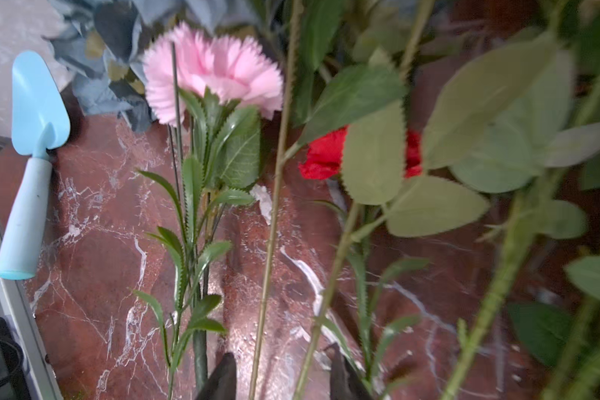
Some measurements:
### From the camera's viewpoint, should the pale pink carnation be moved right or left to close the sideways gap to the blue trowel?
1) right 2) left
2

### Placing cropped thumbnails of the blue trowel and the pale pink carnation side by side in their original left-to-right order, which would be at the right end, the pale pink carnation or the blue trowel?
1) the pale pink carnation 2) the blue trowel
1

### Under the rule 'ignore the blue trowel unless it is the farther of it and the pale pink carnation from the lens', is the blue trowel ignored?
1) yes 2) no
2

